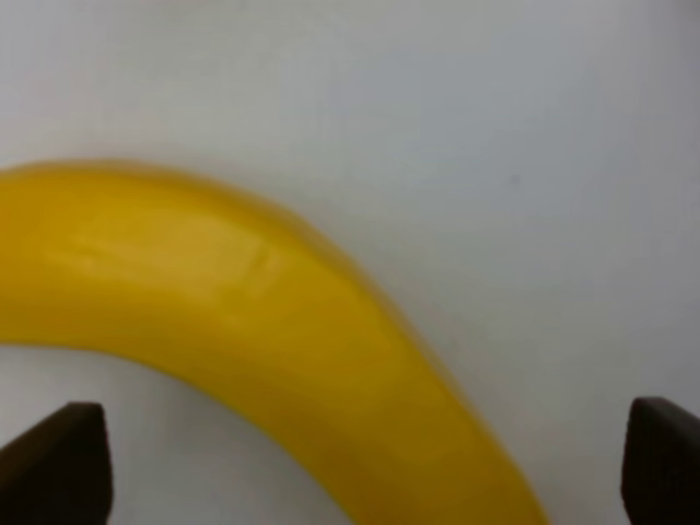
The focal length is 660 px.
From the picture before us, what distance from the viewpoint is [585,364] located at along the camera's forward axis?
0.156 metres

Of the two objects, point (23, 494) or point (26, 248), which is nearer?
point (23, 494)

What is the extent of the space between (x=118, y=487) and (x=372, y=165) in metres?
0.090

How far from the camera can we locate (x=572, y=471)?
0.159 meters

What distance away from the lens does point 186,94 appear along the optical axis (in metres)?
0.136

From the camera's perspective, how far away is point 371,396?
122mm

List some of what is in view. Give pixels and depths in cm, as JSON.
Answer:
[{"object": "banana", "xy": [253, 311], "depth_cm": 11.7}]

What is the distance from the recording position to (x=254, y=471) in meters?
0.150

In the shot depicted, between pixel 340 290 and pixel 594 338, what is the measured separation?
6.9 cm

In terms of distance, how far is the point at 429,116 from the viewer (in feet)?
0.469

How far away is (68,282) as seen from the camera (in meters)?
0.113

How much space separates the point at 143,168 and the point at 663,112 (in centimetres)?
11.3

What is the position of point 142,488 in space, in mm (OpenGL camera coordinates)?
(-46, -49, -147)

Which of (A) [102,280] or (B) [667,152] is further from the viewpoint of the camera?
(B) [667,152]

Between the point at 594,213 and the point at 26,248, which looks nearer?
the point at 26,248

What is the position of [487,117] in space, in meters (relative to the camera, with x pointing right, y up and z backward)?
(0.030, 0.033, -0.145)

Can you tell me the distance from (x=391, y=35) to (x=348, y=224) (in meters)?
0.041

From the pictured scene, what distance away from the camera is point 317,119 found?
0.459 feet
